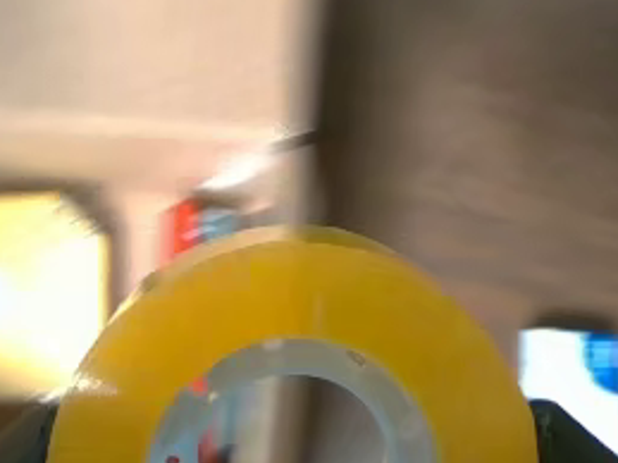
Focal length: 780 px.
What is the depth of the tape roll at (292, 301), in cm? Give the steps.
True span ≈ 4.8 cm
Edge pixels: (56, 420), (531, 423)
Apparent span = √((531 - 56)² + (423 - 420)²) = 475 px
Depth = focal length · true span / apparent span = 780 · 4.8 / 475 = 7.9 cm
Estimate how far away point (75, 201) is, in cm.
31.2
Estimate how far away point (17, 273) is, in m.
0.304
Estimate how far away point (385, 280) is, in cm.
8.0
